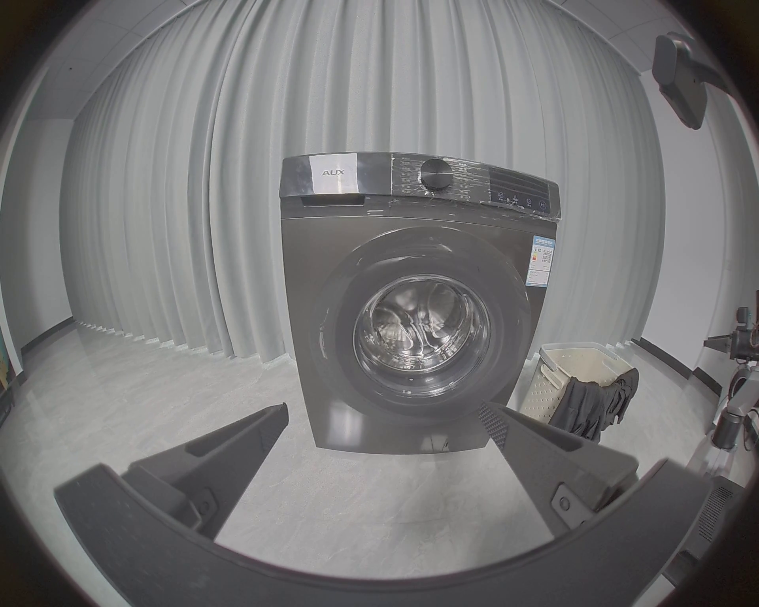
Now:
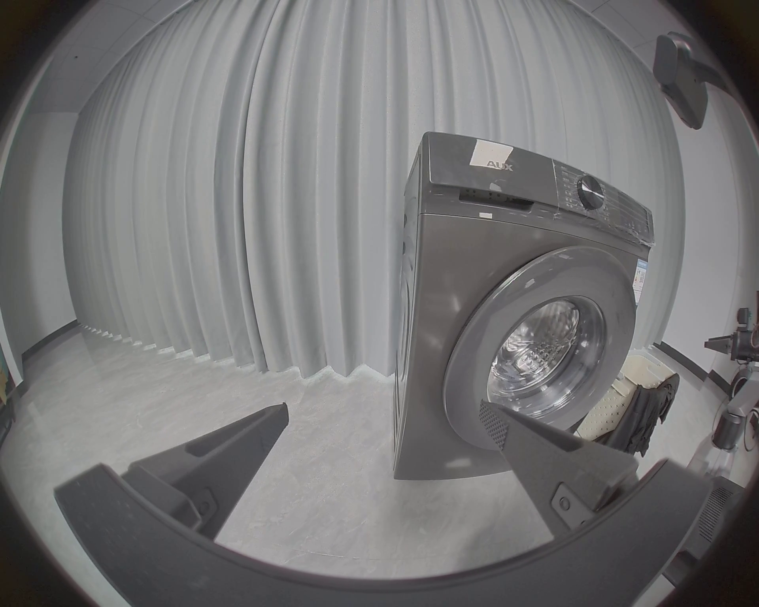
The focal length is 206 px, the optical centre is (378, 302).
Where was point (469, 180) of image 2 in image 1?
[306, 190]
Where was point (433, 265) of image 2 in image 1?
[291, 256]
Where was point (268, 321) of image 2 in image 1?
[232, 312]
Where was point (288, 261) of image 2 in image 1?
[246, 259]
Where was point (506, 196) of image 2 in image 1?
[338, 196]
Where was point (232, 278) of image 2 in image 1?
[203, 274]
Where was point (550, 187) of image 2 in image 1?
[385, 179]
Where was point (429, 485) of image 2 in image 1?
[348, 457]
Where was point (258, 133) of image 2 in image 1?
[221, 151]
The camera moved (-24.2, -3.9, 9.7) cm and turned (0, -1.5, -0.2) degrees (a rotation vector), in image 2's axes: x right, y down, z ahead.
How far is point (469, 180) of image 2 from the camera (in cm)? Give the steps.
Match in image 1: (306, 190)
Lens distortion: too large to triangulate
Estimated depth ≈ 23.9 cm
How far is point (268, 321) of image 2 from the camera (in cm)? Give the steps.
Match in image 1: (232, 312)
Lens distortion: too large to triangulate
Estimated depth ≈ 87.2 cm
